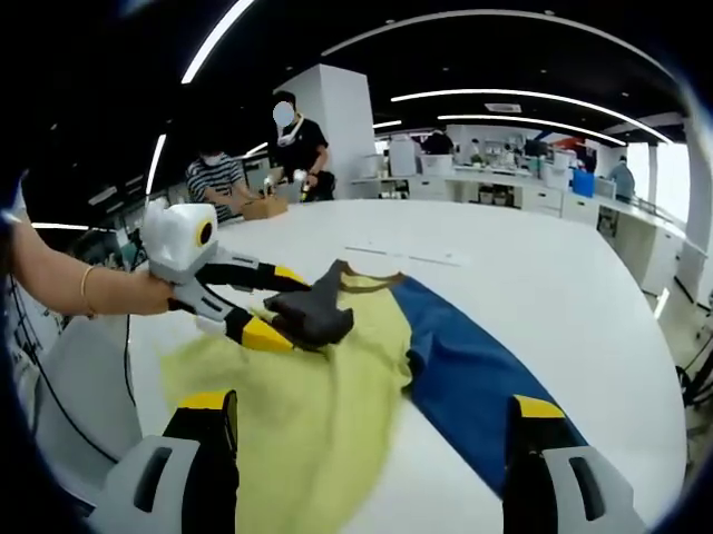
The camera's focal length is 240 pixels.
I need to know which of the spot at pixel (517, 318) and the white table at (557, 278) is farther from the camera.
The white table at (557, 278)
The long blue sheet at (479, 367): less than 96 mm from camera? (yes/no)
No
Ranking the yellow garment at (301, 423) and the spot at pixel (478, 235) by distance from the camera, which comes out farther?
The spot at pixel (478, 235)
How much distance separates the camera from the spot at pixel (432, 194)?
About 2196 mm
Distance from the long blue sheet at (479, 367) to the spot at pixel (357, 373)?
About 131 mm
